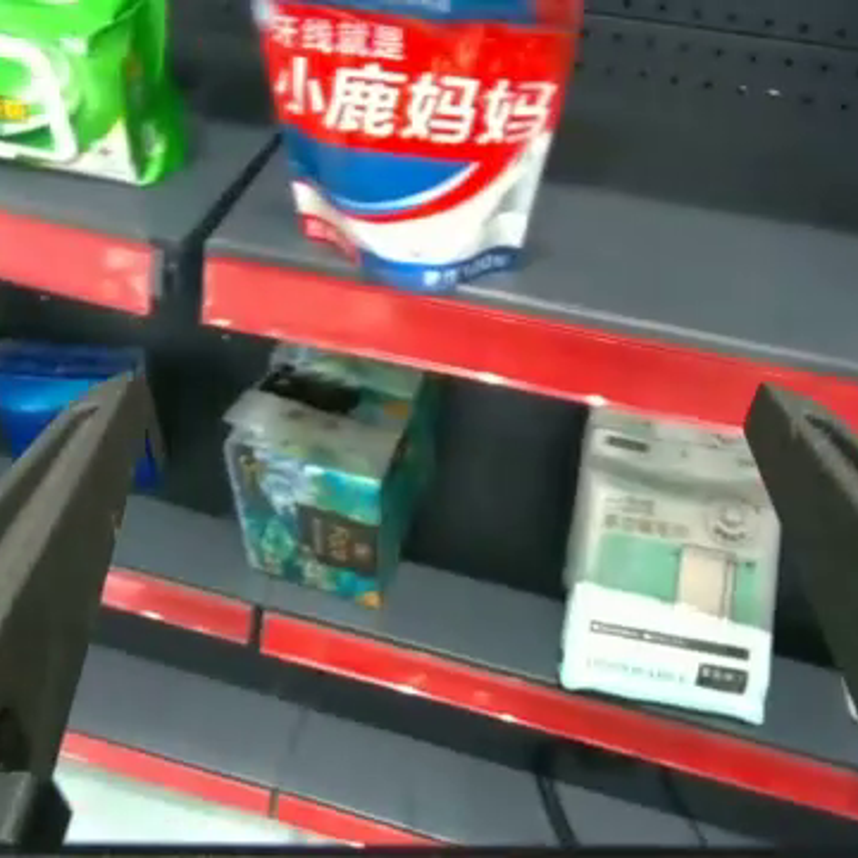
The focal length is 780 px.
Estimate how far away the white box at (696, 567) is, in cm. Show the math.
Physical span: about 18.1 cm
Endpoints: (567, 548), (775, 579)
Apparent span = sqrt((775 - 567)^2 + (579 - 548)^2) = 210 px
Distance = focal length * physical span / apparent span = 780 * 18.1 / 210 = 67.2 cm
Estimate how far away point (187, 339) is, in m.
0.781
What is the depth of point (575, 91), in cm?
60.8
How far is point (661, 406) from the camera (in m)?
0.421
